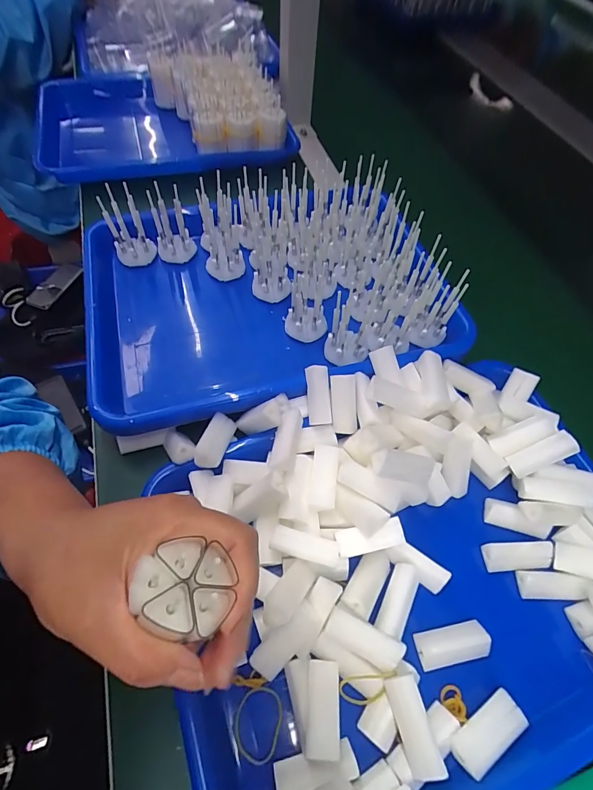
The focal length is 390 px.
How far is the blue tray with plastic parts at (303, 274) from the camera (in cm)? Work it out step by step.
Edges: (85, 314), (468, 274)
Physical size ≈ 36.3 cm
Size in the image = √((468 - 85)² + (314 - 274)²) = 385 px
Depth = focal length × physical size / size in the image = 390 × 36.3 / 385 = 36.8 cm
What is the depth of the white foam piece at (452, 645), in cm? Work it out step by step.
Edges: (417, 653), (490, 635)
Physical size ≈ 4.9 cm
Size in the image = √((490 - 417)² + (653 - 635)²) = 75 px
Depth = focal length × physical size / size in the image = 390 × 4.9 / 75 = 25.5 cm
